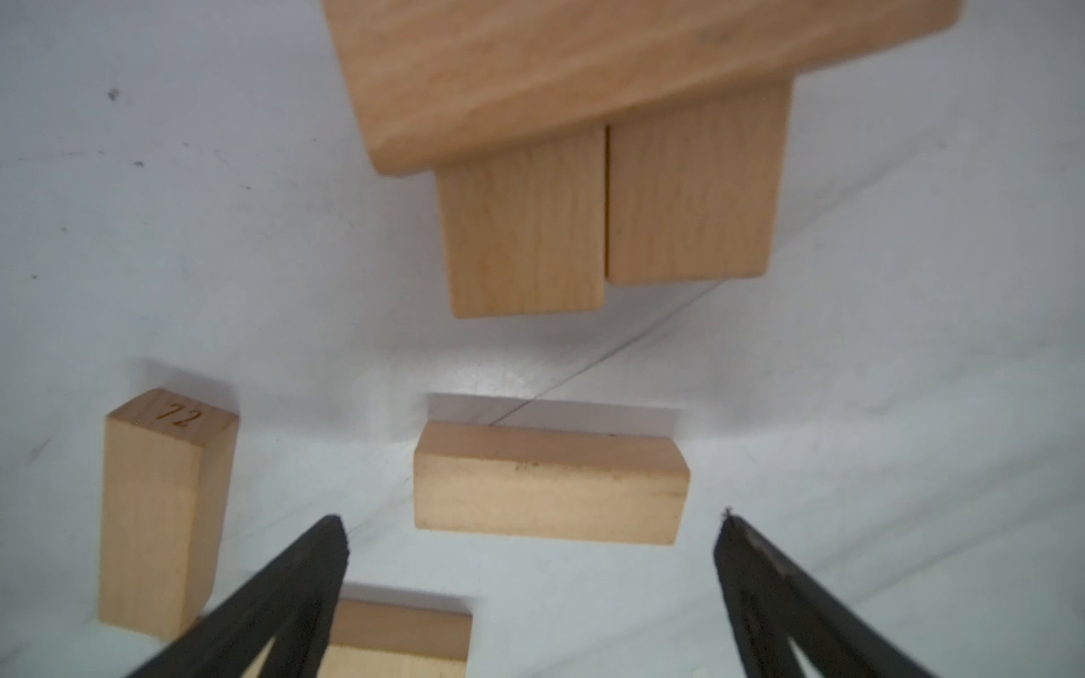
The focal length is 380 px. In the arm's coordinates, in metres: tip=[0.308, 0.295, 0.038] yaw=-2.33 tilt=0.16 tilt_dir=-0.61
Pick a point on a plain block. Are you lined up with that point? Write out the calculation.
Plain block: pixel (171, 436)
Going straight down, the gripper lands at: (526, 503)
Error right in the image ≈ -0.093 m
Error up in the image ≈ 0.019 m
Image right, in the arm's axes = (cos(yaw), sin(yaw)) = (cos(-2.33), sin(-2.33)) = (-0.688, -0.725)
Image up, in the arm's axes = (-sin(yaw), cos(yaw)) = (0.725, -0.688)
Move = error right × image right + error up × image up = -0.093 × (-0.688, -0.725) + 0.019 × (0.725, -0.688) = (0.078, 0.054) m
New position = tip + move = (0.308, 0.295) + (0.078, 0.054) = (0.386, 0.349) m
Distance to move = √(0.078² + 0.054²) = 0.095 m
Lined up (within 0.02 m)? 0.095 ≥ 0.02, so no
